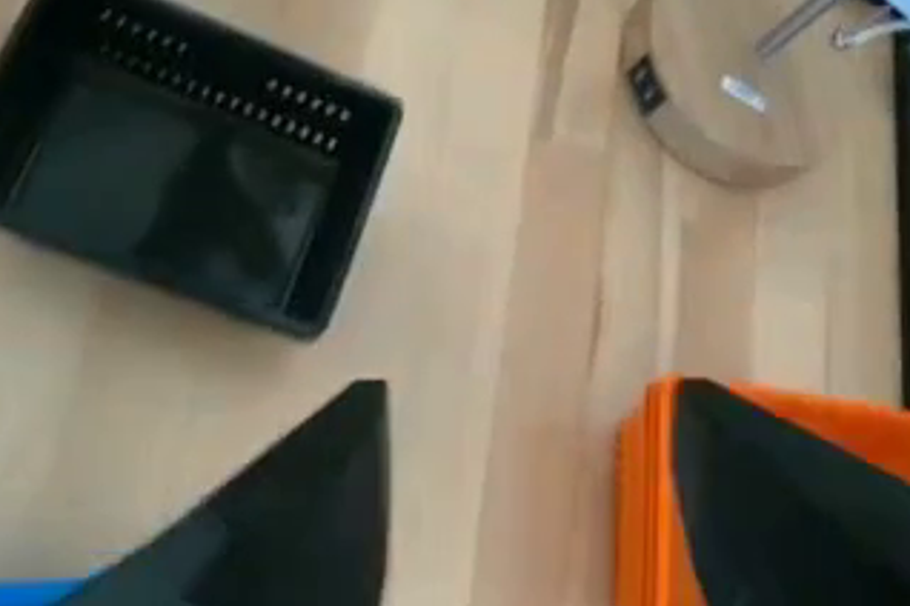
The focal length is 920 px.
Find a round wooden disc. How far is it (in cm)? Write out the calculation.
Location: (725, 107)
Opposite edges: (625, 37), (811, 85)
Apparent size = sqrt((811 - 625)^2 + (85 - 37)^2) = 192 px
Physical size: about 11.4 cm
Depth = focal length * physical size / apparent size = 920 * 11.4 / 192 = 54.6 cm
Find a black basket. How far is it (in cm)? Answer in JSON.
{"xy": [164, 150], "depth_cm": 43.2}
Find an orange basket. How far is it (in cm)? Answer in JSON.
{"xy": [897, 438], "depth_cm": 45.5}
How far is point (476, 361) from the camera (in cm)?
45.8
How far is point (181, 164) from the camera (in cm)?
43.3
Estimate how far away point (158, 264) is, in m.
0.42
